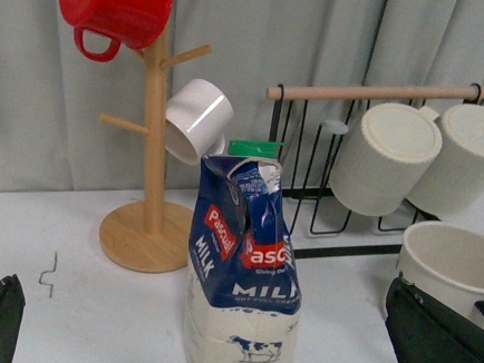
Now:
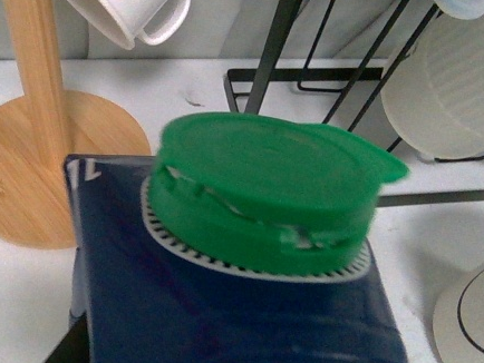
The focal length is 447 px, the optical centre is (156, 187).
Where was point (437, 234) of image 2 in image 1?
[386, 269]
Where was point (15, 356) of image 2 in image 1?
[139, 318]
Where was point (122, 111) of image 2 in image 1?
[188, 209]
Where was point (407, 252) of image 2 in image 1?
[367, 277]
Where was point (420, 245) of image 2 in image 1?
[375, 274]
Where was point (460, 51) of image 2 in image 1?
[352, 153]
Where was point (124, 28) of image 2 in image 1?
[197, 151]
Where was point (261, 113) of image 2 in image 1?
hidden
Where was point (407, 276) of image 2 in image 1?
[367, 288]
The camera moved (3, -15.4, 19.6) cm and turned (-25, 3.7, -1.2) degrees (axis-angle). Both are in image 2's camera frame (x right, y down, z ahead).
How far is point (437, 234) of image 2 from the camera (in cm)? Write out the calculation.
Same point in image 1: (386, 269)
Lens distortion: small
Without the rotation = (386, 269) rotated by (25, -3.7, 1.2) degrees = (354, 76)
Shift in y = 76 − 234 = -158 px
Pixels from centre = 76 − 187 = -111 px
Depth = (focal length × move down − pixels from centre × move ahead) ÷ shift = (447 × (-15.4) − (-111) × 19.6) ÷ (-158) = (-6883.8 − (-2175.6)) ÷ (-158) = -4708.2 ÷ (-158) = 29.8 cm
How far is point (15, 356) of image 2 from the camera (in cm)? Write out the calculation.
Same point in image 1: (139, 318)
Lens distortion: small
Without the rotation = (139, 318) rotated by (25, -3.7, 1.2) degrees = (110, 118)
Shift in y = 118 − 356 = -238 px
Pixels from centre = 118 − 187 = -69 px
Depth = (focal length × move down − pixels from centre × move ahead) ÷ shift = (447 × (-15.4) − (-69) × 19.6) ÷ (-238) = (-6883.8 − (-1352.4)) ÷ (-238) = -5531.4 ÷ (-238) = 23.2 cm
